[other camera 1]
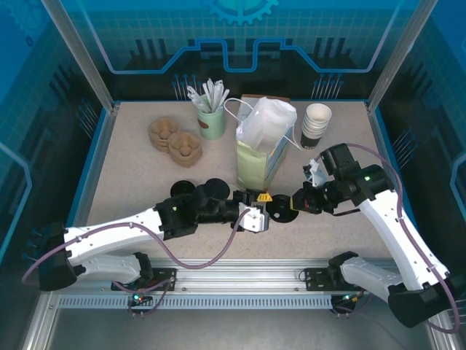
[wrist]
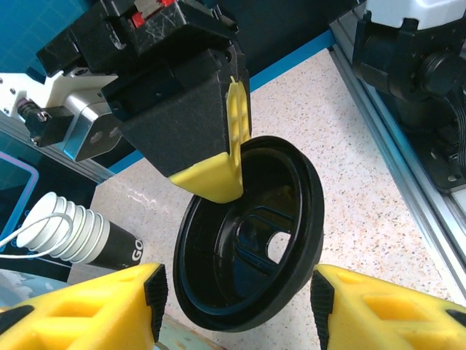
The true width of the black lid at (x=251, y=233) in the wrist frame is 8.9 cm.
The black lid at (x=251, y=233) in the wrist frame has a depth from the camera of 15.3 cm.
